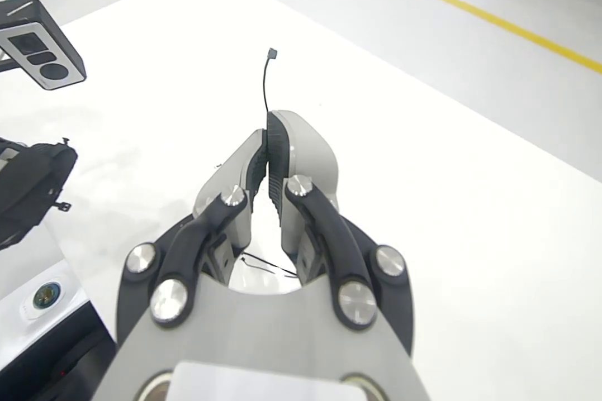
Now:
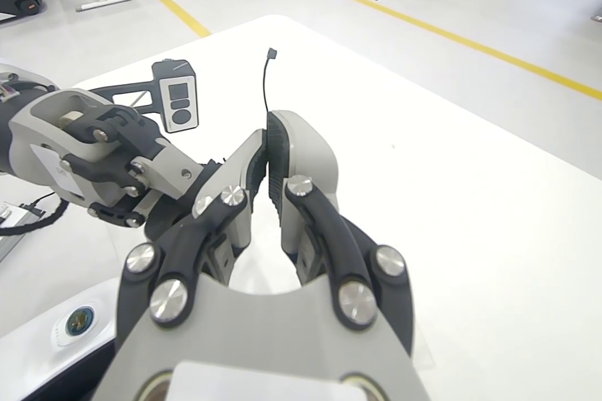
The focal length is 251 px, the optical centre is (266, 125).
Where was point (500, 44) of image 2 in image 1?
out of view
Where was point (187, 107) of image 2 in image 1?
moved
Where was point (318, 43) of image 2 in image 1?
[253, 0]
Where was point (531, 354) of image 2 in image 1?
[410, 262]
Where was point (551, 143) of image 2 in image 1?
[477, 79]
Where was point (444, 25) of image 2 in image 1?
out of view
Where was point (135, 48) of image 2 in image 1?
[60, 6]
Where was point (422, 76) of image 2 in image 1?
[372, 23]
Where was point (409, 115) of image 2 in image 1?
[337, 72]
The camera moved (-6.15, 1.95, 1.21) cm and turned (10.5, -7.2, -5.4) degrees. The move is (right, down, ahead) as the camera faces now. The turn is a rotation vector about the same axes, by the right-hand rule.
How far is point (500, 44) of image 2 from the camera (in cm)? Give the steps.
In image 1: out of view, so can't triangulate
Depth ≈ 184.1 cm
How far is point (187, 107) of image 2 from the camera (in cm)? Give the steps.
In image 1: it moved, so can't triangulate
Depth ≈ 24.1 cm
